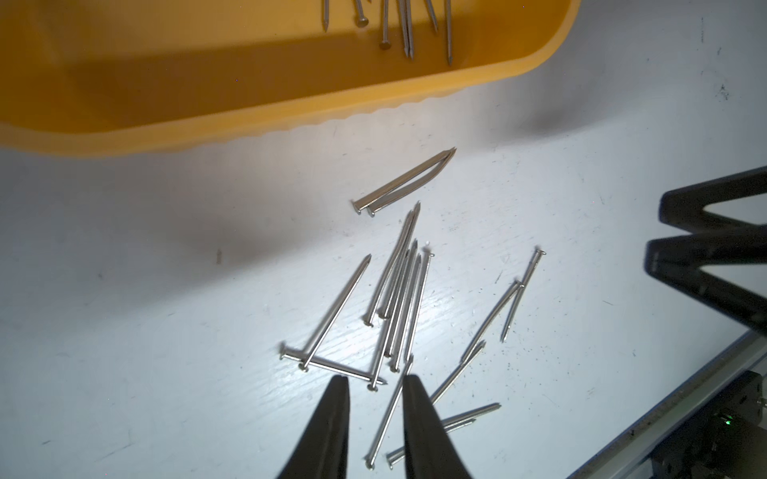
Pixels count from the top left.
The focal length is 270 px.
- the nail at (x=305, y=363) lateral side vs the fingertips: left
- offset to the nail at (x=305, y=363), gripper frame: left by 0.044 m, down by 0.048 m, forward by 0.048 m
